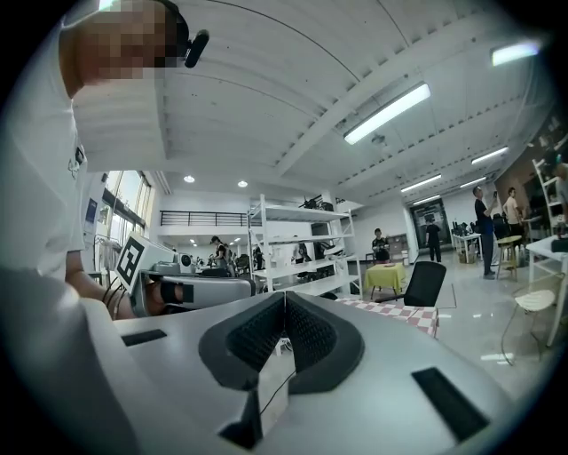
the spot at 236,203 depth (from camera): 775.8 centimetres
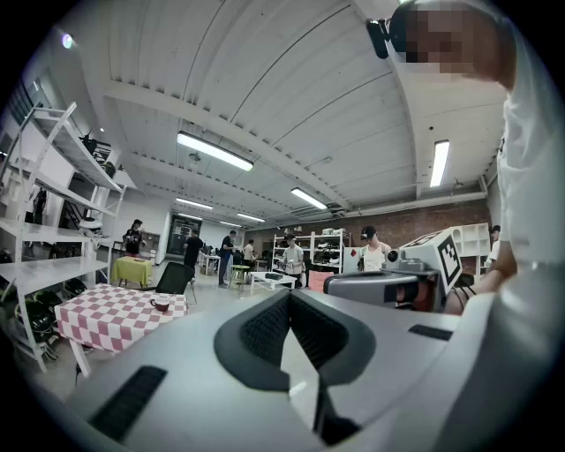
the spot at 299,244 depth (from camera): 494.9 centimetres
